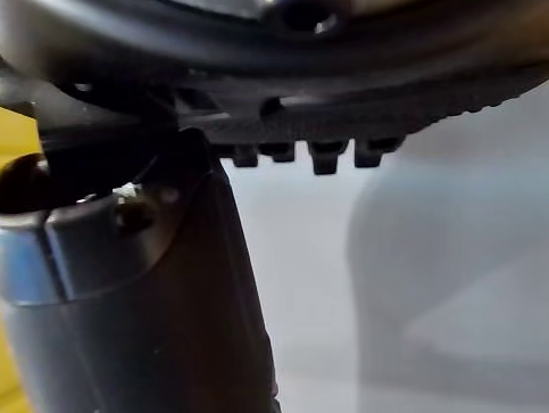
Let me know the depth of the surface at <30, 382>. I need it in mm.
I'd say 67 mm.
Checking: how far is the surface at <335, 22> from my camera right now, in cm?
Approximately 5.6 cm.
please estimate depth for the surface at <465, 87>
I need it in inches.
It's about 2.9 in away.
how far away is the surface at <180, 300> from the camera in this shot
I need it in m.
That's 0.060 m.
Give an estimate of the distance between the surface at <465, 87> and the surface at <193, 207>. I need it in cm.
The distance is about 6.2 cm.
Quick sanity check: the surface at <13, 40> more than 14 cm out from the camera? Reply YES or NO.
NO
